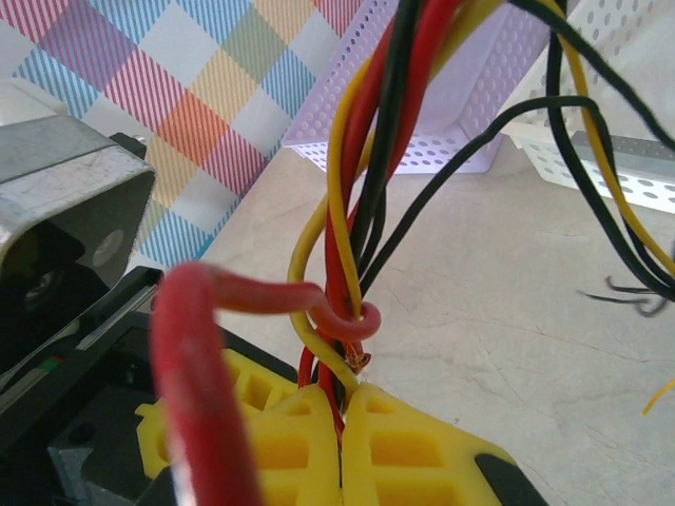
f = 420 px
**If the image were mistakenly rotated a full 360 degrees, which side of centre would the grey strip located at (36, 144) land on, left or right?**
left

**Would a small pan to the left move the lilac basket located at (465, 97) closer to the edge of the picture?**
yes

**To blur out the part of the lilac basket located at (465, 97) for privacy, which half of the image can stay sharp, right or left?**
left

